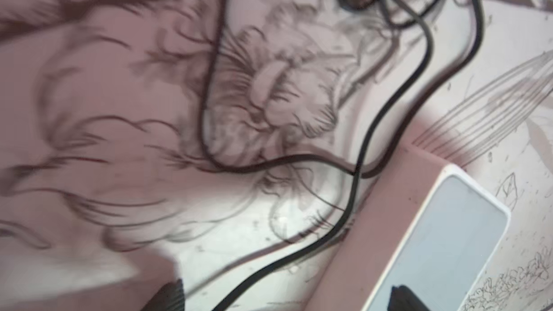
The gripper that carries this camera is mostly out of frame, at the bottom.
Would you say the big switch @ <431, 240> is left or right of the gripper?
Right.
